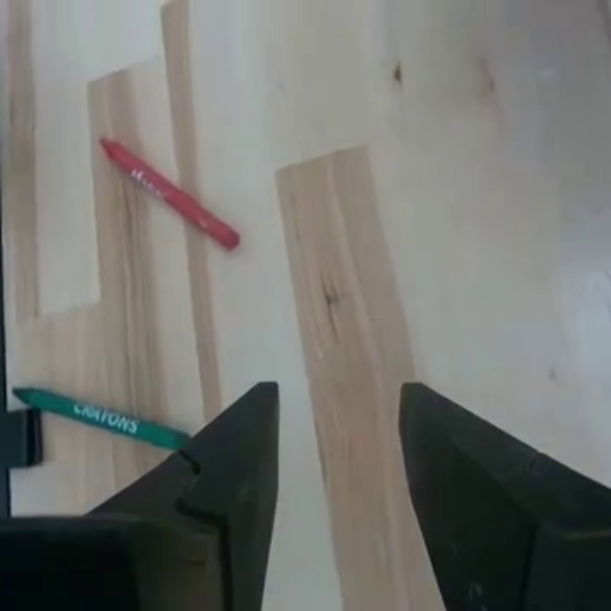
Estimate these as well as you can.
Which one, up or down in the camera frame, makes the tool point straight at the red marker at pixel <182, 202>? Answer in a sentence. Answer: In the gripper's camera frame, the direction toward the red marker at pixel <182, 202> is up.
